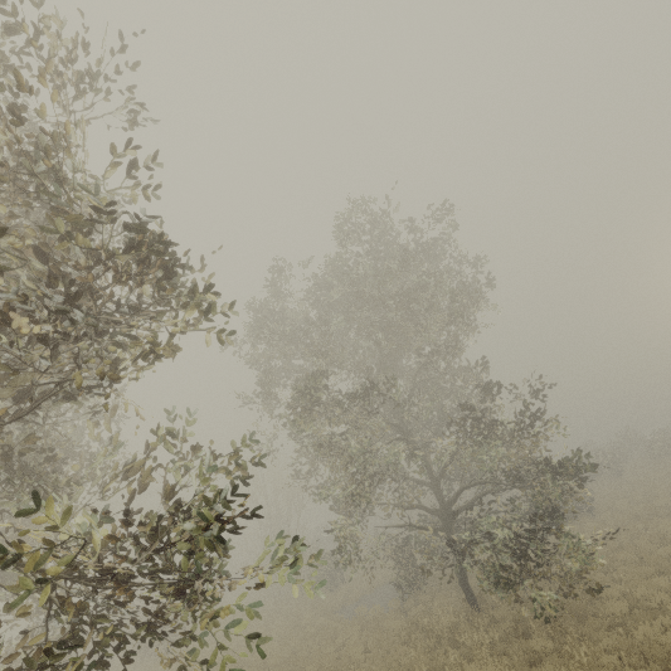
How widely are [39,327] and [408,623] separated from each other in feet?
57.0

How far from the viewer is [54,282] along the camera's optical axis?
12.2 ft

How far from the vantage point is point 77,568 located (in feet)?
13.1

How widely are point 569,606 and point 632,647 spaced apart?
107 inches

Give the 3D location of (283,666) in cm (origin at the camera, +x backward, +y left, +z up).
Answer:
(-1624, 211, -1343)

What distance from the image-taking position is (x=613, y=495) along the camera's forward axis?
2467 centimetres

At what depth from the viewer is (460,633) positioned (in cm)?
1236

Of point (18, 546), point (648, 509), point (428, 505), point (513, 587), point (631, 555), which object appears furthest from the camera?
point (428, 505)

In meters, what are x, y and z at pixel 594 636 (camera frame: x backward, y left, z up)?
(-10.39, -6.61, -7.68)

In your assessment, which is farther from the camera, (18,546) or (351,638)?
(351,638)

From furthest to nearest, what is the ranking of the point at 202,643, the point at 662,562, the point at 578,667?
the point at 662,562 > the point at 578,667 > the point at 202,643

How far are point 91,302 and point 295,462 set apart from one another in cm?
1518

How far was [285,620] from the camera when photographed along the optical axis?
917 inches

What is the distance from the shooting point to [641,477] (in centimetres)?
2756

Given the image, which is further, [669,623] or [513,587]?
[513,587]

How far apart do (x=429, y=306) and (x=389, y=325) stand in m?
2.01

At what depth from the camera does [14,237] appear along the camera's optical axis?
3.66 metres

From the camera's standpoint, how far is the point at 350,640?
50.9 feet

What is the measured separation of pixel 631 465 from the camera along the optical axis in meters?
35.0

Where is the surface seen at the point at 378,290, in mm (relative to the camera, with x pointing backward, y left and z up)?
(-14403, -1508, 1617)

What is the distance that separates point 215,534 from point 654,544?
697 inches

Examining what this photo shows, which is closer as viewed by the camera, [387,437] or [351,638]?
[351,638]
